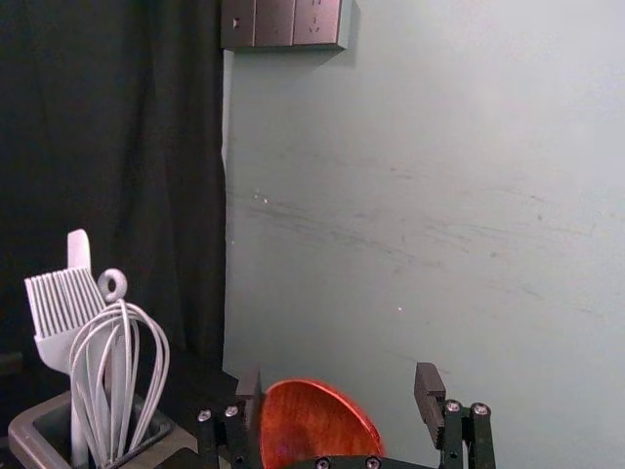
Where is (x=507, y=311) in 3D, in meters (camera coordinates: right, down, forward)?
(0.308, 0.119, 0.603)

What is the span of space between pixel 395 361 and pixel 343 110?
1.551 feet

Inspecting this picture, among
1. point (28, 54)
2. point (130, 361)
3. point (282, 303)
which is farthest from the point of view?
point (282, 303)

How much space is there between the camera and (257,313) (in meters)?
0.891

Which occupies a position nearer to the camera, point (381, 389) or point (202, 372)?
point (202, 372)

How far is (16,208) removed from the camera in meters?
0.645

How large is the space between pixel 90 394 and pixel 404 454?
71.3 centimetres

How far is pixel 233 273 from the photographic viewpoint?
35.82 inches

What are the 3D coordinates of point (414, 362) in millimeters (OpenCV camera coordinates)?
(188, 232, 702)

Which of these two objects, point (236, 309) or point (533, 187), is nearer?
point (533, 187)

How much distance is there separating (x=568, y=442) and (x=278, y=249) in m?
0.597

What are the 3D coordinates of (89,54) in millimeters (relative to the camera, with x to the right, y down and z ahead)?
(-384, -313, 657)

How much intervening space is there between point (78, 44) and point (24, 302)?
45.2cm

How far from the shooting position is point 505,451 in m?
0.643

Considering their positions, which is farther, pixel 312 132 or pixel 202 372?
pixel 312 132

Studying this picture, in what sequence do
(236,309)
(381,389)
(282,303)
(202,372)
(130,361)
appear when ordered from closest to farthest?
(130,361) < (202,372) < (381,389) < (282,303) < (236,309)

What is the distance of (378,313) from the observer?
72.4cm

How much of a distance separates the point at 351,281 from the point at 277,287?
0.182 meters

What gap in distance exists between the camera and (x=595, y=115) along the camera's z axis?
1.647ft

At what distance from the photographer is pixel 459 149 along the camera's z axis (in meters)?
0.599

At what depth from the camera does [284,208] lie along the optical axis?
2.614ft

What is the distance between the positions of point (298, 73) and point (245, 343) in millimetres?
619

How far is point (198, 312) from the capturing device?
35.73 inches
